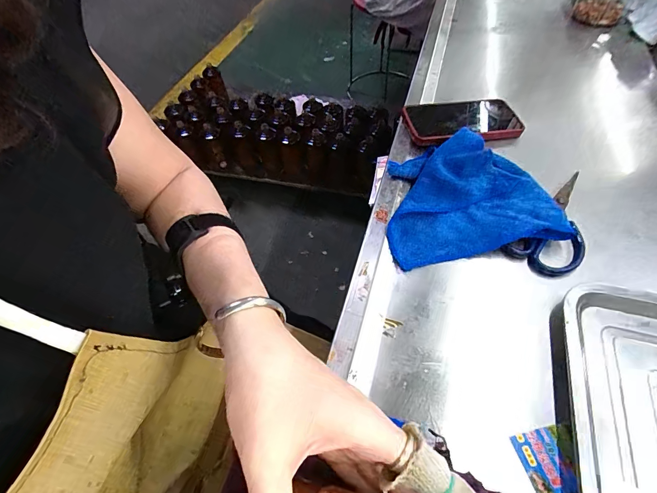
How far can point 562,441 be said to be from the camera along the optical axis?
11.12 inches

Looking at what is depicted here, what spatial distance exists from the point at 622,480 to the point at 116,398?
0.360 metres

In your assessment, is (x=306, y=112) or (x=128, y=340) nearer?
(x=128, y=340)

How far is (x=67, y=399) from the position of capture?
0.153 m

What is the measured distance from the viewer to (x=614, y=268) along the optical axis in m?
0.397

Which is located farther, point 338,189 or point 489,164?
point 338,189

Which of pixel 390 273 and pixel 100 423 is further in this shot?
pixel 390 273

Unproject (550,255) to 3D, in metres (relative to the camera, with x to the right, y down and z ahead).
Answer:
(0.252, 0.011, 0.390)

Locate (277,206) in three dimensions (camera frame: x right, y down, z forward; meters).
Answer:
(-0.202, -0.159, 1.360)

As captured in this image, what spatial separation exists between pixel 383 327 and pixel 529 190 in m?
0.258

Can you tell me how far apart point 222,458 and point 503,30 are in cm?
147.9

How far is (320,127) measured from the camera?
1.229 m

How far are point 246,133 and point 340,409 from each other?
4.073ft

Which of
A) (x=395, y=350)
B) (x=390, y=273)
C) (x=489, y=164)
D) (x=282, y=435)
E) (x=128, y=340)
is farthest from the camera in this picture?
(x=489, y=164)

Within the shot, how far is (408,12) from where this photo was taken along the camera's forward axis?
1341mm

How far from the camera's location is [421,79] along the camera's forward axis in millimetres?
1057

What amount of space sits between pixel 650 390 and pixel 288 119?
1233mm

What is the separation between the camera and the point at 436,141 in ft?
1.577

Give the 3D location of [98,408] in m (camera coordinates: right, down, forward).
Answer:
(-0.115, 0.081, 0.171)

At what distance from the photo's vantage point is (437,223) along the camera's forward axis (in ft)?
1.332

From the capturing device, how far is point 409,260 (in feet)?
1.254

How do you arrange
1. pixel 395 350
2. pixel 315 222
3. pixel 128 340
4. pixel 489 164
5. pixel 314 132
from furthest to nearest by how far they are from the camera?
pixel 315 222
pixel 314 132
pixel 489 164
pixel 395 350
pixel 128 340

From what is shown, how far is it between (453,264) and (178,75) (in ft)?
6.241
